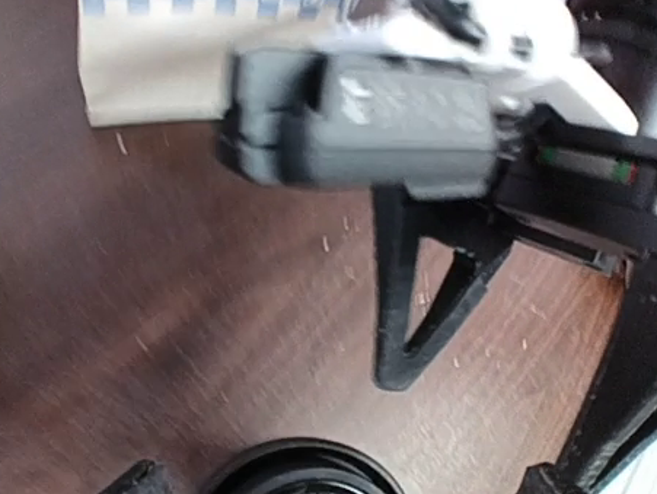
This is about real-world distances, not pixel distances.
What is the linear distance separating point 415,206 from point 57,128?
256mm

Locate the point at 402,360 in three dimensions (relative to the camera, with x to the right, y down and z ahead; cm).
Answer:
(2.8, 4.3, 18.3)

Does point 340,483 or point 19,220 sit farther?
point 19,220

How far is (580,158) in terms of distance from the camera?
0.112m

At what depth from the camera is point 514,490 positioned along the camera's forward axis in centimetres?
29.9

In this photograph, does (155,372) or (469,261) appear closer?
(469,261)

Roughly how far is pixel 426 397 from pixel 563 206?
0.222 m

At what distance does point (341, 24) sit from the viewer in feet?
0.873

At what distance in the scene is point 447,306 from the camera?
0.190 m

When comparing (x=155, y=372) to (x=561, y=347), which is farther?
(x=561, y=347)

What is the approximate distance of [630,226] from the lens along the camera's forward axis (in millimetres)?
96

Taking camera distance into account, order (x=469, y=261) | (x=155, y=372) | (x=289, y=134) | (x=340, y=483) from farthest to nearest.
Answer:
(x=155, y=372), (x=469, y=261), (x=340, y=483), (x=289, y=134)

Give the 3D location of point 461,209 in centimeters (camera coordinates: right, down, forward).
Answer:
(4.9, -1.4, 17.8)

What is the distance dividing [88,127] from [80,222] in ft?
0.230

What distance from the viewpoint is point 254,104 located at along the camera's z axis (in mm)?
76

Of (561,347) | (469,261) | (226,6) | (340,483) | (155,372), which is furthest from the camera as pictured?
(561,347)

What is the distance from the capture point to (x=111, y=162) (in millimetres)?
297

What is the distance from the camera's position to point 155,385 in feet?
0.848

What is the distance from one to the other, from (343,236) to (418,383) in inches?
4.33

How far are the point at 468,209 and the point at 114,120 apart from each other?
0.799 feet

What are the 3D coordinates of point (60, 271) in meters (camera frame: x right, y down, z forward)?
(-0.159, 0.015, 0.262)

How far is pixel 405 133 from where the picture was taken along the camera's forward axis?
0.268 ft

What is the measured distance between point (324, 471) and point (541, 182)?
11.5 cm
